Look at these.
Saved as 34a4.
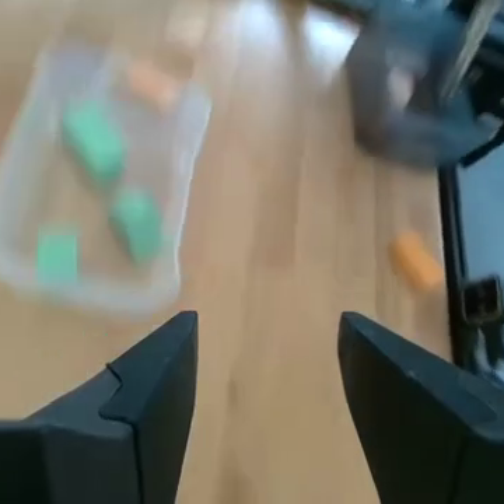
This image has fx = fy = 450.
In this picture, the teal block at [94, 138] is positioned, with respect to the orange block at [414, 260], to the left.
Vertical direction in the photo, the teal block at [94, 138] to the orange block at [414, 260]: down.
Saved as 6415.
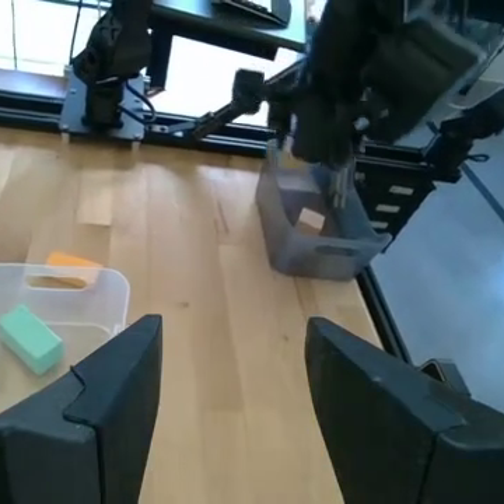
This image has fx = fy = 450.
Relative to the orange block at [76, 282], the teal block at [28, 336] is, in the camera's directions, 4 centimeters left, 5 centimeters down and 3 centimeters back.
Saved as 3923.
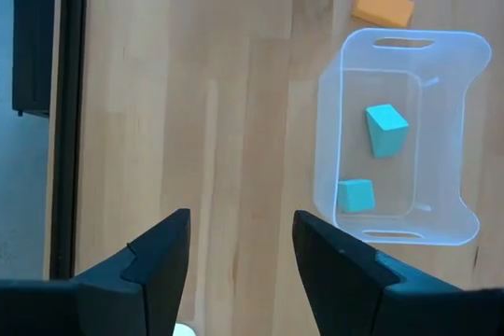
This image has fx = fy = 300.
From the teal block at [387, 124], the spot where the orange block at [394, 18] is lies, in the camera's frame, 2 centimeters right, 12 centimeters up and 1 centimeter forward.
